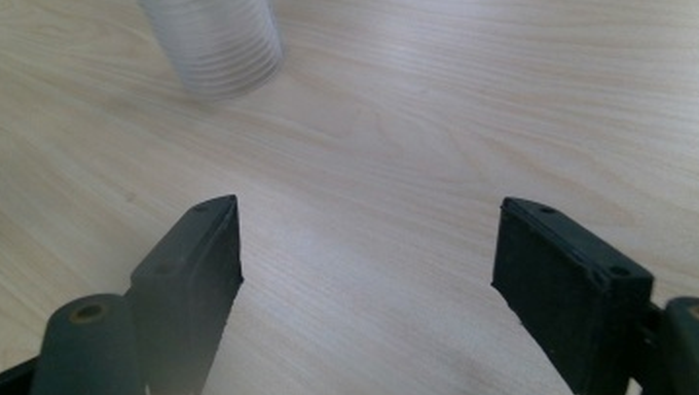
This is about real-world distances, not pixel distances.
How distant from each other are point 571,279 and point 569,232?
1.1cm

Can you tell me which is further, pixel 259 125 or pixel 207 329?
pixel 259 125

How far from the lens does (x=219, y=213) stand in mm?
90

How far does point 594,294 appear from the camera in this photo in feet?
0.236

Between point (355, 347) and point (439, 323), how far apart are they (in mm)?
30

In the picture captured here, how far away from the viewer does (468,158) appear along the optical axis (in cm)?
19.3

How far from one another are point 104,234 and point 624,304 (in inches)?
8.12

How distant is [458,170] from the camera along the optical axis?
0.621ft

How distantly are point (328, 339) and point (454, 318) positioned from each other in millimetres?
45

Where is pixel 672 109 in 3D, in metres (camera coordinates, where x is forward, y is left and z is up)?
(0.193, -0.143, 0.039)

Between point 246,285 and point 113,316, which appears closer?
point 113,316

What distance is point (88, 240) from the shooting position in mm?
196

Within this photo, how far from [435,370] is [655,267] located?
0.085 m

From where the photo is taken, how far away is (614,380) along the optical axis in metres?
0.075

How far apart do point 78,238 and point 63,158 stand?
0.227 ft

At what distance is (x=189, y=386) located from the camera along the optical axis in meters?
0.073

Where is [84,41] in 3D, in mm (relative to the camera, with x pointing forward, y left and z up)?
(328, 213, 125)

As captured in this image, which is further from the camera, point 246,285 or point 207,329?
point 246,285

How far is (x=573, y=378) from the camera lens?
0.258 feet

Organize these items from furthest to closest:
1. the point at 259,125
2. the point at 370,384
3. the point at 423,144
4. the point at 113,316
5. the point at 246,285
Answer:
the point at 259,125
the point at 423,144
the point at 246,285
the point at 370,384
the point at 113,316

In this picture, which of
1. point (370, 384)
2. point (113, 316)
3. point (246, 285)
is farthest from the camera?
point (246, 285)

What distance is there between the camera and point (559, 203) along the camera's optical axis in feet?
0.563

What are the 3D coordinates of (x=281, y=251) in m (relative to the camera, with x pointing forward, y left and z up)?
(0.176, 0.029, -0.023)
